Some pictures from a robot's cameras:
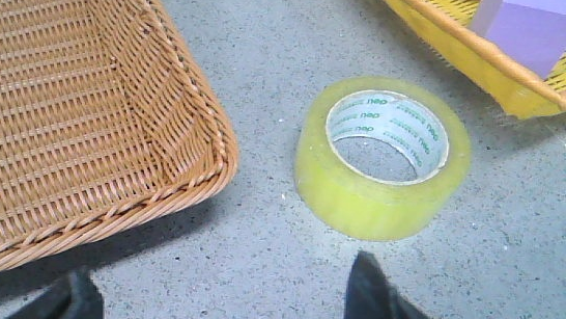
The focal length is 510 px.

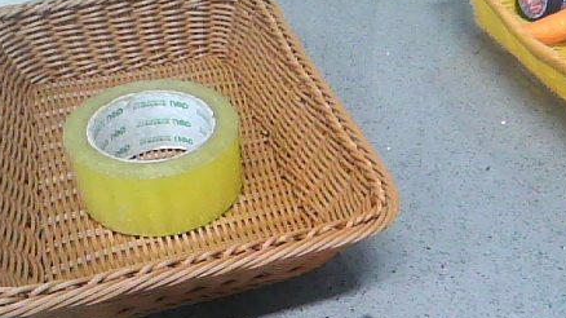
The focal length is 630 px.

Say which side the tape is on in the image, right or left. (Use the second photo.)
left
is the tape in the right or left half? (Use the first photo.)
right
